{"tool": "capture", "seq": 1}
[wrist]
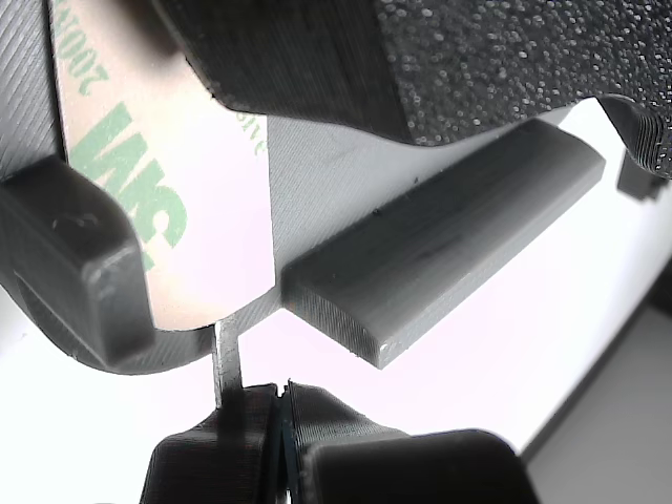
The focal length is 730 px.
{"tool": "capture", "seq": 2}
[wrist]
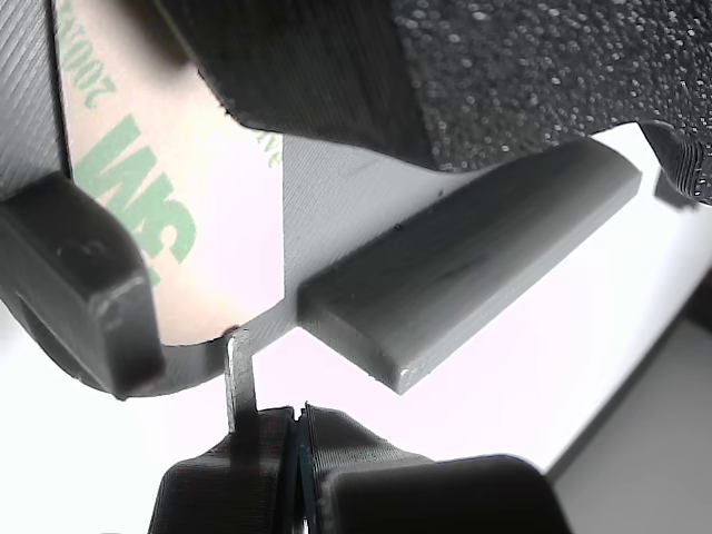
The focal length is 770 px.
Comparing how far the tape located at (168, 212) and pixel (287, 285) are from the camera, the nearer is the tape located at (168, 212).
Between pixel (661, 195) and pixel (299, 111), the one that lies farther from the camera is pixel (661, 195).
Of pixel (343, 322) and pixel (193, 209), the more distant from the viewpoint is pixel (343, 322).
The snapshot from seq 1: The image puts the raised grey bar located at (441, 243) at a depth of thirteen centimetres.
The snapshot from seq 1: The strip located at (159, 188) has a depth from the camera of nine centimetres.
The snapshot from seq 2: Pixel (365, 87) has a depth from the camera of six centimetres.
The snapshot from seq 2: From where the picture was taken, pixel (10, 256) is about seven centimetres away.
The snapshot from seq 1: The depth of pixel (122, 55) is seven centimetres.
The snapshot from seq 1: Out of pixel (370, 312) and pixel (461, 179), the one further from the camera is pixel (461, 179).
